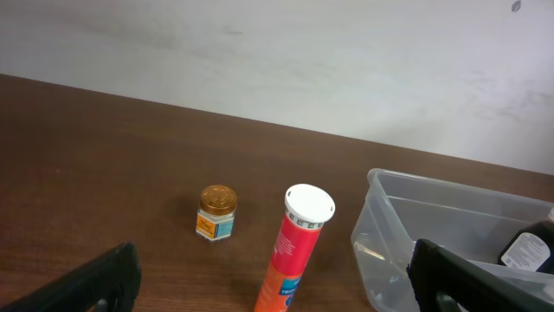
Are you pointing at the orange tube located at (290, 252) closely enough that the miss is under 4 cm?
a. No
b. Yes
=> a
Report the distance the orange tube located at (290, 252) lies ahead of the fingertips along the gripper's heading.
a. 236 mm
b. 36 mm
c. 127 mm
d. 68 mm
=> d
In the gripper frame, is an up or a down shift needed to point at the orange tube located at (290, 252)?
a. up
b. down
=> b
